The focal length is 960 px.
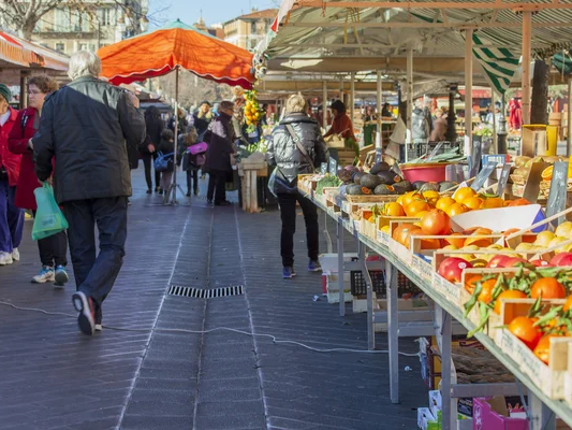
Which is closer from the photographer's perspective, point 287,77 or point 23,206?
point 23,206

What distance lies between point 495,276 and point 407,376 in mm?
2714

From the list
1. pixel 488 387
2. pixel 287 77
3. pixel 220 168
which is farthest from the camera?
pixel 287 77

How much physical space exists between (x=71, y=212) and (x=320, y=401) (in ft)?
7.94

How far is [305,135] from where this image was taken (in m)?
9.49

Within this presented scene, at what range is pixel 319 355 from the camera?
21.0 feet

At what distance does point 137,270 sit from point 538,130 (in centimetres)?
449

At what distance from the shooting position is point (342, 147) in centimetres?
1536

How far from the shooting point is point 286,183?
931 centimetres

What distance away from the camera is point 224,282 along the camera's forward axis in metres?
9.39

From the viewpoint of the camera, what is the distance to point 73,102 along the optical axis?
21.3ft

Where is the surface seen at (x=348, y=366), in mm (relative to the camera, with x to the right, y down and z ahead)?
(400, 970, 6146)

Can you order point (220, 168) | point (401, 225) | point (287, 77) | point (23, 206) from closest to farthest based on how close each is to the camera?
point (401, 225) < point (23, 206) < point (220, 168) < point (287, 77)

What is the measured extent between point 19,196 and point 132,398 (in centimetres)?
363

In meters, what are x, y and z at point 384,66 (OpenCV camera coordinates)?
(1.49, -2.25, 14.47)

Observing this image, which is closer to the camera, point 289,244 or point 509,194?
point 509,194

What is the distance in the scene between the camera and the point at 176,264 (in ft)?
33.2

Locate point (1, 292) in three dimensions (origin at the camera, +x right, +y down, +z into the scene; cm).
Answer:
(-251, 69, 841)

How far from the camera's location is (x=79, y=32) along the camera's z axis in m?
34.1

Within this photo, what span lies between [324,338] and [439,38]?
752 cm

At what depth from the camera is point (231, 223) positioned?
14.4m

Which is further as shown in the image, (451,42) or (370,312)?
(451,42)

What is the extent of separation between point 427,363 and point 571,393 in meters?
3.16
